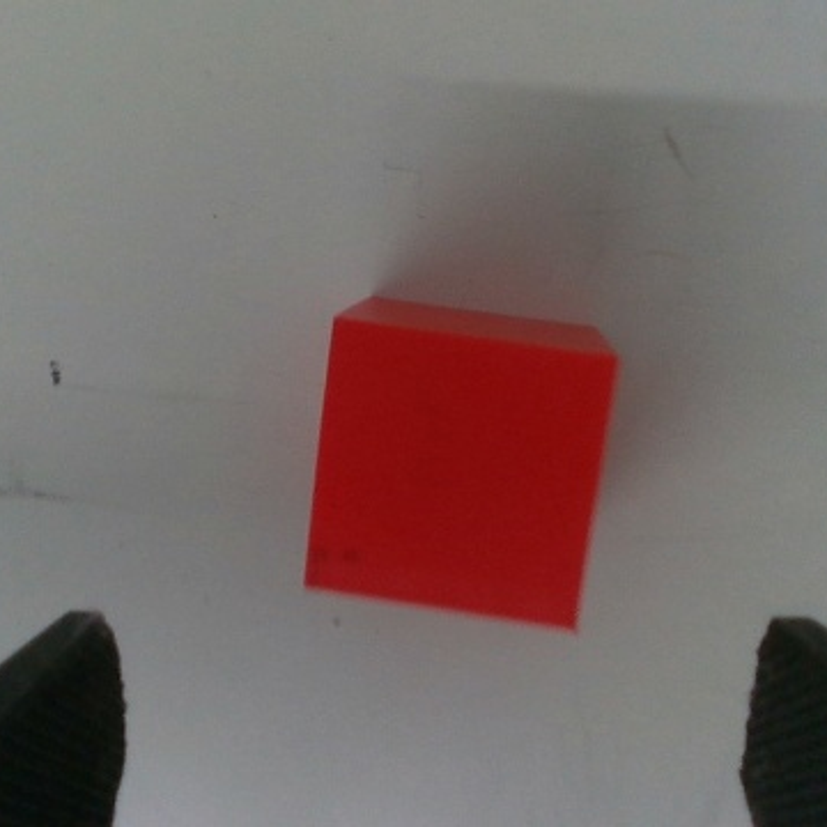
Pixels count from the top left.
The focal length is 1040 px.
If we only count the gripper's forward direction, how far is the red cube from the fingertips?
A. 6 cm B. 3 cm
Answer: A. 6 cm
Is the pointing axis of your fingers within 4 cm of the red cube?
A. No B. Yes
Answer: B. Yes
